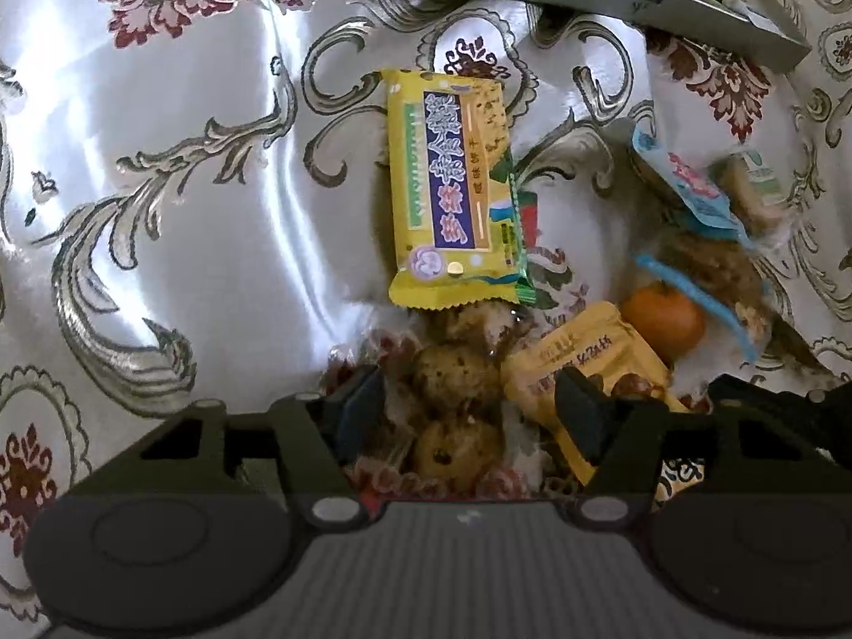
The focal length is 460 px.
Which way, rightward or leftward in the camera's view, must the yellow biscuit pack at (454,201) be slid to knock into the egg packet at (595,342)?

Rightward.

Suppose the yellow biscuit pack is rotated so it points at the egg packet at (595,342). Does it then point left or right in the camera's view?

Right.

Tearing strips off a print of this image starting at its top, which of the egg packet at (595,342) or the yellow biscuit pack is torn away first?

The yellow biscuit pack.

